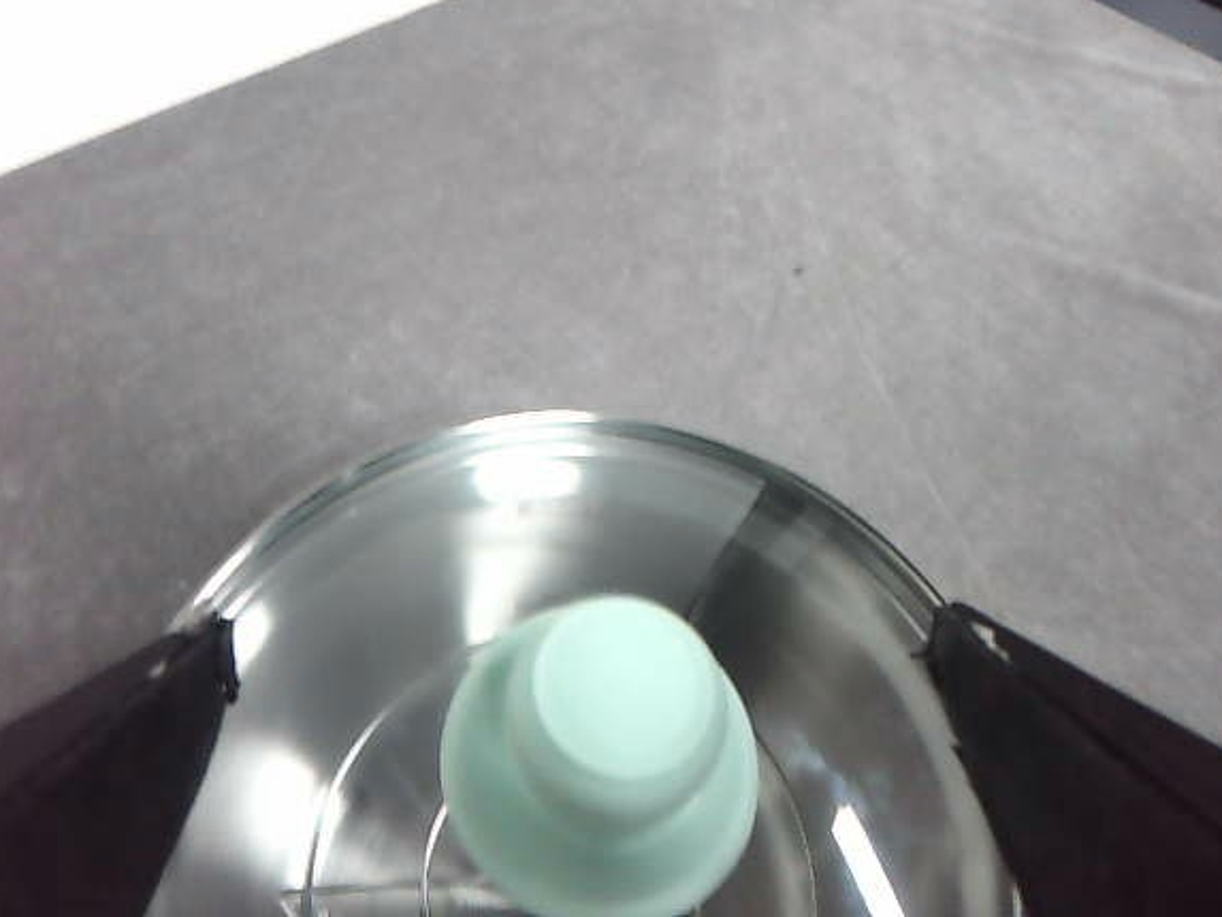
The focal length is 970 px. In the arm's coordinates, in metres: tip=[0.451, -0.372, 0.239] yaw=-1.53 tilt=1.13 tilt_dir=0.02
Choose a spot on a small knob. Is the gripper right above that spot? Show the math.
Small knob: at (600, 760)
Spot straight below the gripper: (589, 686)
Gap right in the image ≈ 0.002 m
Gap up in the image ≈ -0.009 m
Image right, in the arm's axes = (cos(yaw), sin(yaw)) = (cos(-1.53), sin(-1.53)) = (0.041, -0.999)
Image up, in the arm's axes = (-sin(yaw), cos(yaw)) = (0.999, 0.041)
Move = gap right × image right + gap up × image up = 0.002 × (0.041, -0.999) + (-0.009) × (0.999, 0.041) = (-0.009, -0.002) m
New position = tip + move = (0.451, -0.372) + (-0.009, -0.002) = (0.442, -0.374) m
Distance to move = √((-0.009)² + (-0.002)²) = 0.009 m
Lined up (within 0.02 m)? 0.009 < 0.02, so yes
